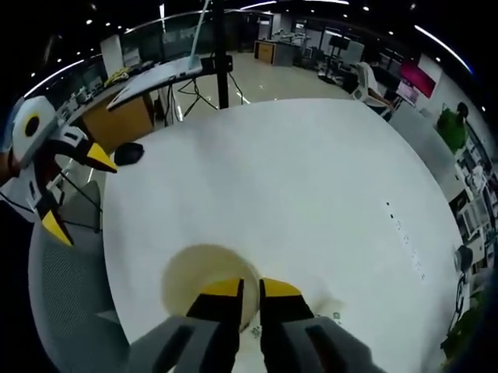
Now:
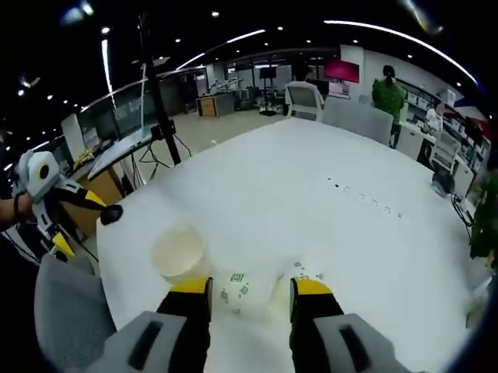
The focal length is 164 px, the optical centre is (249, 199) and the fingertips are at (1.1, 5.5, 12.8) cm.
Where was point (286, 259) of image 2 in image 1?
[320, 290]
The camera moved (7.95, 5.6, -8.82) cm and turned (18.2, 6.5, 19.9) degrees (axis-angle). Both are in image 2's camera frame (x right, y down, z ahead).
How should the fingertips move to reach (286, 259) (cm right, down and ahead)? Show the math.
In image 1: (320, 290)
Lens distortion: too large to triangulate
Estimated depth ≈ 25.8 cm
Right of the camera ≈ 6.2 cm
Down from the camera ≈ 10.1 cm
From the fingertips = (right, down, depth) − fingertips = (6.2, 10.1, 25.8) − (1.1, 5.5, 12.8) = (5.1, 4.6, 13.0) cm
Would closing now pinch that exact spot? no
